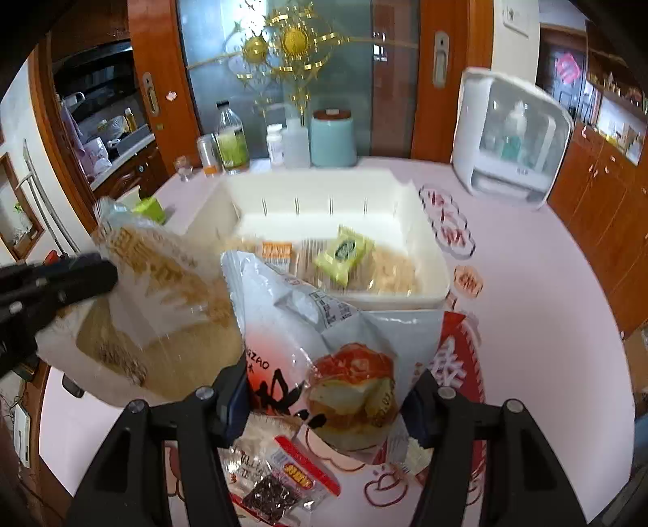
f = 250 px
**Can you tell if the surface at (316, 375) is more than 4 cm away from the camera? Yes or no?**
Yes

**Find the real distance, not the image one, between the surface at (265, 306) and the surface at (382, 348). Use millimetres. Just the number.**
41

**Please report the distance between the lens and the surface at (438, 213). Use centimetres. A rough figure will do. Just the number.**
42

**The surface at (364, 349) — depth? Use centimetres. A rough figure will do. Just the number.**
7

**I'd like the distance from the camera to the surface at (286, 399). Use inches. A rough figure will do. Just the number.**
3

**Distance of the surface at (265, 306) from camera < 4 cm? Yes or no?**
No

